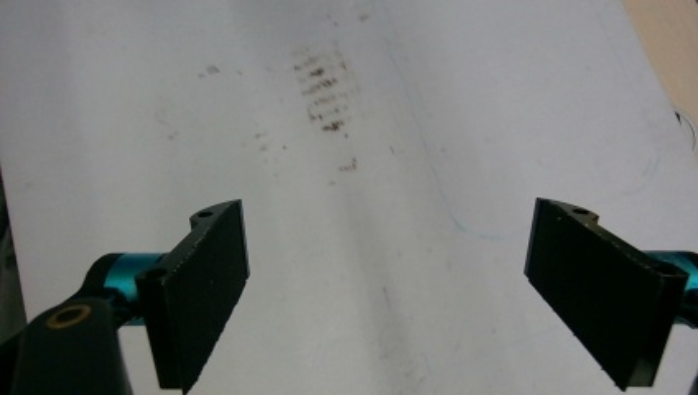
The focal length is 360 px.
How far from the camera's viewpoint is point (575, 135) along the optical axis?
278mm

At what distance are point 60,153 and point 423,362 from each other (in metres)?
0.301

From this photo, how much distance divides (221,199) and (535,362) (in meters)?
0.250

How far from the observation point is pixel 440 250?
0.258 m

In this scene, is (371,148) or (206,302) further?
(371,148)

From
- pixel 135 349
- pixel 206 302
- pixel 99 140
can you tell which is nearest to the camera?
pixel 206 302

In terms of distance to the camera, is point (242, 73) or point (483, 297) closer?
point (483, 297)

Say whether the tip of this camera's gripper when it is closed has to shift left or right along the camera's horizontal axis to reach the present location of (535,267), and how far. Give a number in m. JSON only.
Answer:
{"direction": "right", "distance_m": 0.044}

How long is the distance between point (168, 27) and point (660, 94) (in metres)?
0.397

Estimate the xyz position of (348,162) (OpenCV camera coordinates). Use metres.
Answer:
(0.000, -0.026, 0.266)

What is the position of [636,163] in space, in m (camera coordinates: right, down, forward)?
(0.223, -0.026, 0.276)

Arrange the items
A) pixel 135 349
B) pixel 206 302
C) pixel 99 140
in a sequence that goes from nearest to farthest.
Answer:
pixel 206 302, pixel 135 349, pixel 99 140

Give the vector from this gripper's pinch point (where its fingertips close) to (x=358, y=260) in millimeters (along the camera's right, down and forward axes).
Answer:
(-2, 39, 143)

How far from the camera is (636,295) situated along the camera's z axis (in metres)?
0.066

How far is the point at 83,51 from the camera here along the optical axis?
273 millimetres

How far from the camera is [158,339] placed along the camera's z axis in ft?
0.207

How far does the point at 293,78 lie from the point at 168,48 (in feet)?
0.329

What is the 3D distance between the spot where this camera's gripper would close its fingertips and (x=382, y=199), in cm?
15.1

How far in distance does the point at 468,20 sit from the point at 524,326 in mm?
241

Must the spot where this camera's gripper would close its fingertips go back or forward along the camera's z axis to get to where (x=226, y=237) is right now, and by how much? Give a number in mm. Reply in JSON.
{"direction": "back", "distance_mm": 24}

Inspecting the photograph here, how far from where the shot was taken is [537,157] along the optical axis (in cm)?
27.3

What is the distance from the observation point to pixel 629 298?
2.67 inches

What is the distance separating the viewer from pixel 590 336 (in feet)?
0.257

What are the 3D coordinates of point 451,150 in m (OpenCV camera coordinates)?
(0.078, -0.035, 0.271)

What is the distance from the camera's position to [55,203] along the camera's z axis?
25.4 cm

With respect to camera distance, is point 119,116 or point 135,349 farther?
point 119,116

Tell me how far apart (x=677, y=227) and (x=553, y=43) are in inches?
6.73
